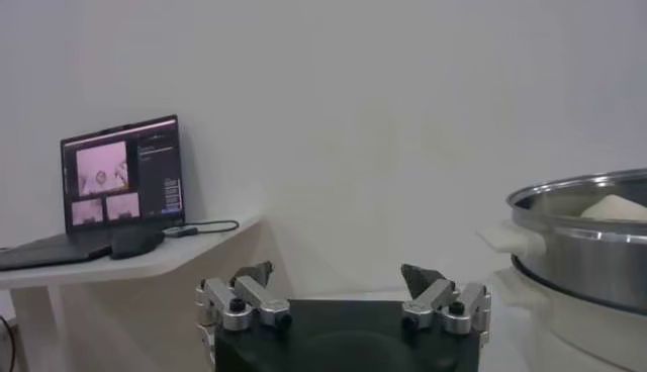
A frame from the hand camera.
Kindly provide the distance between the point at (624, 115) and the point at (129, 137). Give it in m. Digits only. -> 1.030
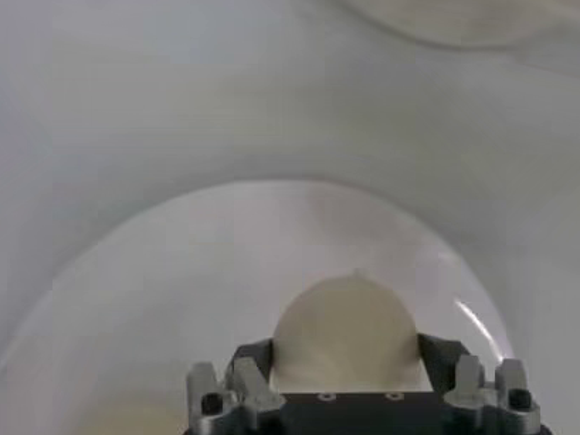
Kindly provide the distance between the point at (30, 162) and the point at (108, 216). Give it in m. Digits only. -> 0.049
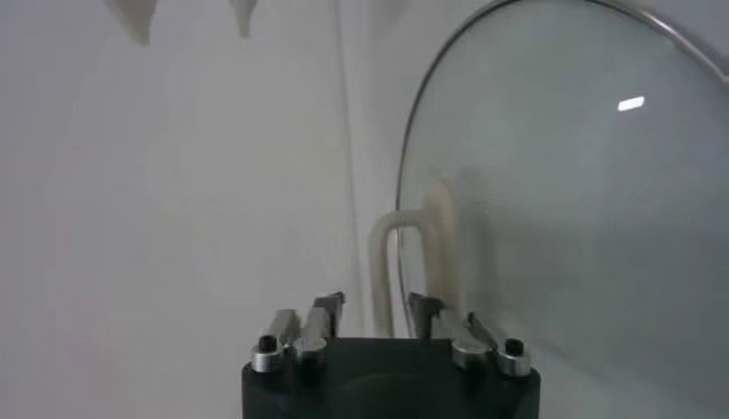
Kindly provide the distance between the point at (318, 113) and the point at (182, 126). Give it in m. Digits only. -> 0.178
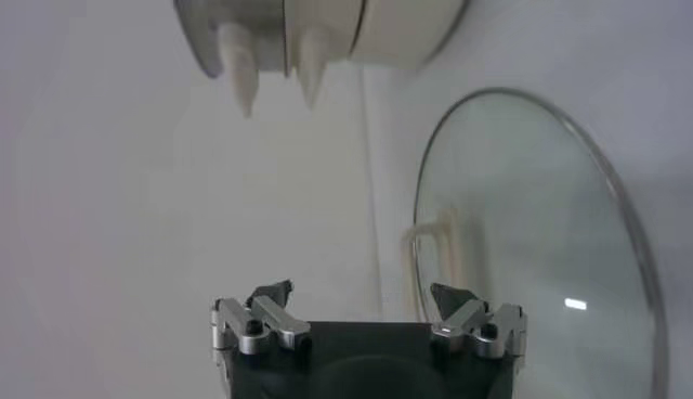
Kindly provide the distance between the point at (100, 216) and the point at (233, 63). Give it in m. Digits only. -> 0.468
